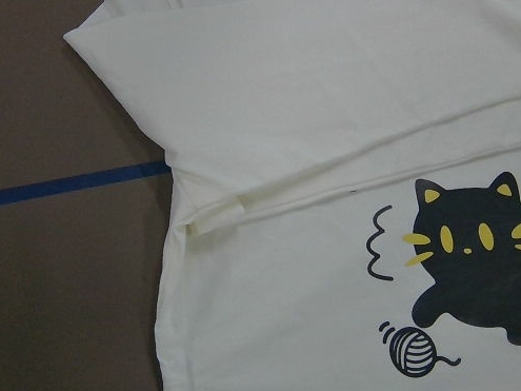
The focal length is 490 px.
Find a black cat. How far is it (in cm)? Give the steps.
Pixel: (504, 271)
Opposite edges: (503, 174), (503, 327)
Apparent size = 327 - 174 = 153 px
True size ≈ 11.3 cm
Distance from the camera = focal length × true size / apparent size = 490 × 11.3 / 153 = 36.2 cm
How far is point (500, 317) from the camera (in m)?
0.337
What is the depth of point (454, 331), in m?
0.330
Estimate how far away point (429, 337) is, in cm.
32.6
